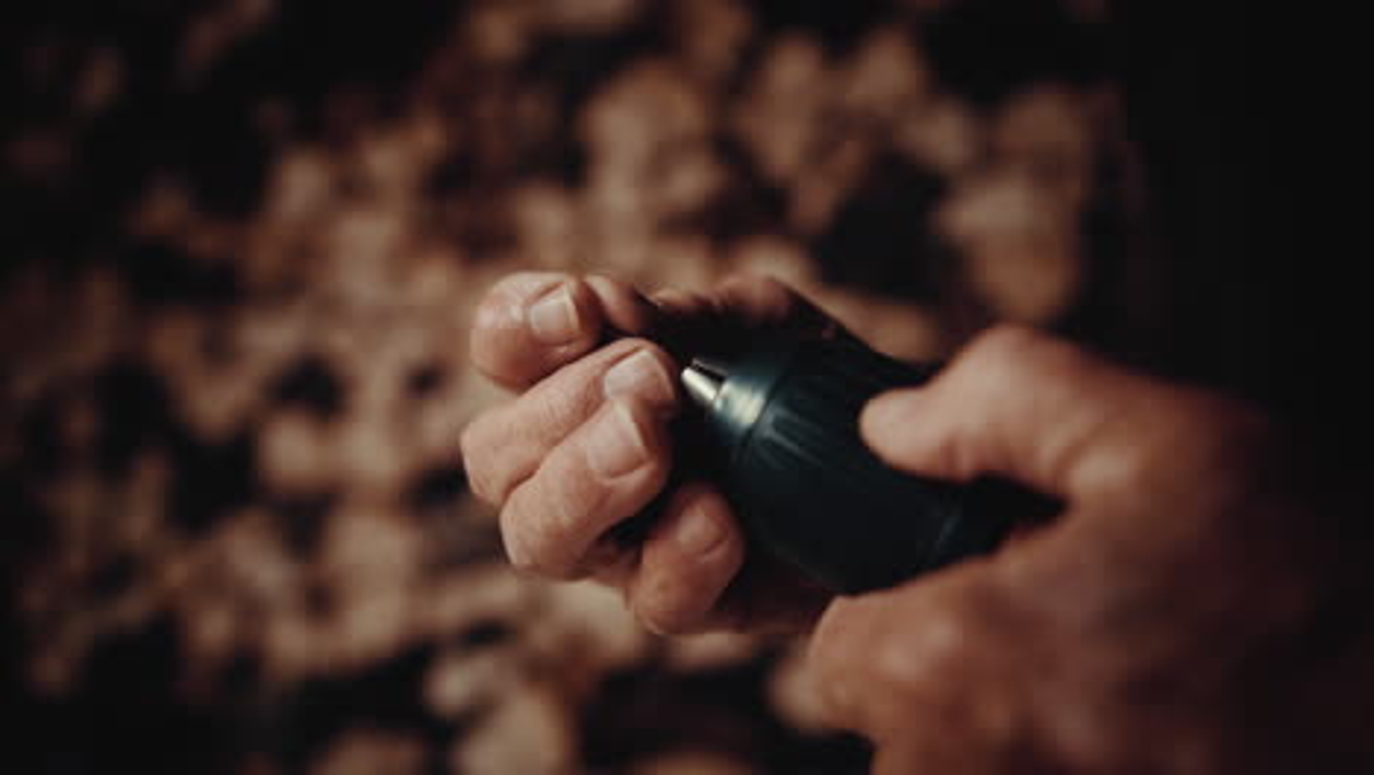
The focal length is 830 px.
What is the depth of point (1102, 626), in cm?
11.2
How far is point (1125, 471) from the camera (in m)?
0.121
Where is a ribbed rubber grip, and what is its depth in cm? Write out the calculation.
Position in the image: (841, 474)
Endpoints: (741, 362), (923, 570)
Span in the image = sqrt((923 - 741)**2 + (570 - 362)**2) = 276 px
True span ~ 5.0 cm
Distance from the camera = focal length * true span / span in the image = 830 * 5.0 / 276 = 15.0 cm
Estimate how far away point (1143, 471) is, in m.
0.119
